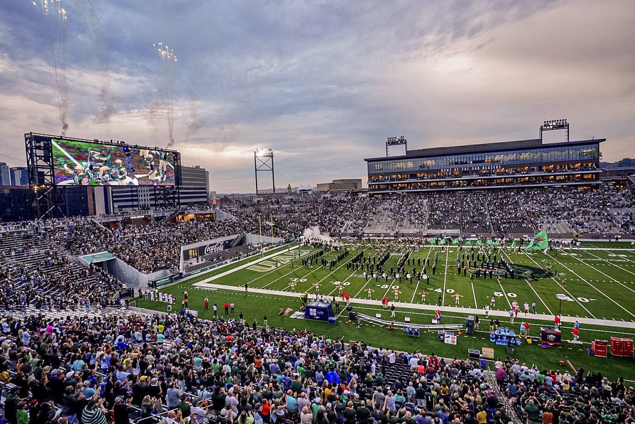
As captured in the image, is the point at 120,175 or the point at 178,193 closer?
the point at 120,175

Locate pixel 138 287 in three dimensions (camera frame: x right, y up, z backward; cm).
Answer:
(-1569, -660, -2972)

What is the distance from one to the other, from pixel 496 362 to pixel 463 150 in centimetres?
6982

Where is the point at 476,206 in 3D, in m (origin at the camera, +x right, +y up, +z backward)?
(27.77, 1.01, -59.34)

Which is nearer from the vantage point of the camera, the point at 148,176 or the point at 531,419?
the point at 531,419

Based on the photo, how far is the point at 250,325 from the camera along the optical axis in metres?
20.0

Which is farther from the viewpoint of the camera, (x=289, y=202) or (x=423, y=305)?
(x=289, y=202)

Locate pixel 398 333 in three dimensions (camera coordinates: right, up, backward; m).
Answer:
(4.25, -6.41, -17.83)

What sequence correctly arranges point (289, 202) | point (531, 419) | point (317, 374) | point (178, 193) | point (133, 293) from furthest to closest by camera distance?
point (289, 202), point (178, 193), point (133, 293), point (317, 374), point (531, 419)

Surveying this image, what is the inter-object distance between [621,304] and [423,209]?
4144 centimetres

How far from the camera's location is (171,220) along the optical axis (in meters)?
50.8

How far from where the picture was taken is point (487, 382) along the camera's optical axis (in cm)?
1192

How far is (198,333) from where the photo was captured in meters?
15.2

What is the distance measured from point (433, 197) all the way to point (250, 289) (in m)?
51.4

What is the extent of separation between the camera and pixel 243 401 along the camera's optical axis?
7.69 m

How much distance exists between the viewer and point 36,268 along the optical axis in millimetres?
26093

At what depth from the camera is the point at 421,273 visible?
28861 mm

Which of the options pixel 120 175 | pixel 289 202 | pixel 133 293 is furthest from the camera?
pixel 289 202

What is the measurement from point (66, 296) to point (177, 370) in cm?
1884

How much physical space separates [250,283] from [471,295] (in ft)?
57.6

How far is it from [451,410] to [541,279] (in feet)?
75.2

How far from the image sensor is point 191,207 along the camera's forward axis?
58.4m

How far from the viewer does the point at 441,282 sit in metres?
26.8
